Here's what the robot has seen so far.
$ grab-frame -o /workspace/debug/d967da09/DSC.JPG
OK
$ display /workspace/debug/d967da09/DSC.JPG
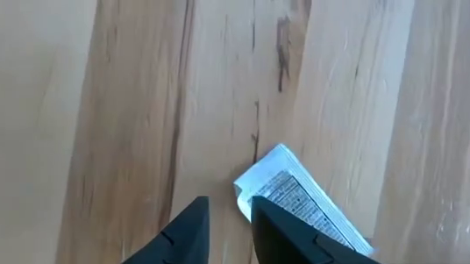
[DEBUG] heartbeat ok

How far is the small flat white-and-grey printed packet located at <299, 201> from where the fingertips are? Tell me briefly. About 26 millimeters.
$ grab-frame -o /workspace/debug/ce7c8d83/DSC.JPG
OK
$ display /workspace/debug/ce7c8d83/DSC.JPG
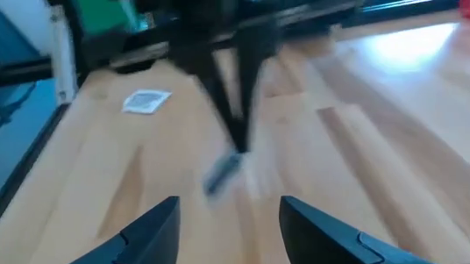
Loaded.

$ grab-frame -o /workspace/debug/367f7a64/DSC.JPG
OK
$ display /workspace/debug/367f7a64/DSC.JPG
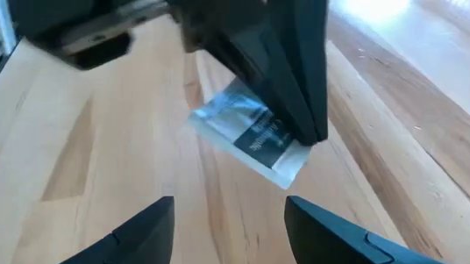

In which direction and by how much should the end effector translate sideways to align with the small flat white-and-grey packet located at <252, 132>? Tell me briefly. Something like 10 millimeters to the right.
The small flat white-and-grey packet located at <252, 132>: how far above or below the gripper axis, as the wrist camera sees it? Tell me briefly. Looks like 21 millimeters up.
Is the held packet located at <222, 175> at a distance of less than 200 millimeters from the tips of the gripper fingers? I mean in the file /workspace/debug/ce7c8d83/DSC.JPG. yep
